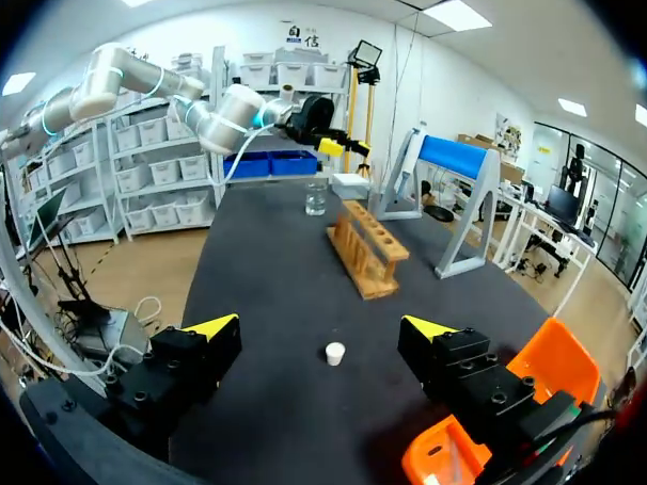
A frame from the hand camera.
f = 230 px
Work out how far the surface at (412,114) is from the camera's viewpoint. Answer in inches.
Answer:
98.5 inches.
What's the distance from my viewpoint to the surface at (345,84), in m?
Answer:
1.726 meters.
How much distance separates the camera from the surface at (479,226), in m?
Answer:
2.617 meters.
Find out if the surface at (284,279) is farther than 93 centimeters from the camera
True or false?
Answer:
False.
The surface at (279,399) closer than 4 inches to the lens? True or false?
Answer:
False.
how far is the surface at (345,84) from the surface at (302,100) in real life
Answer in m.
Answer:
0.455 meters.
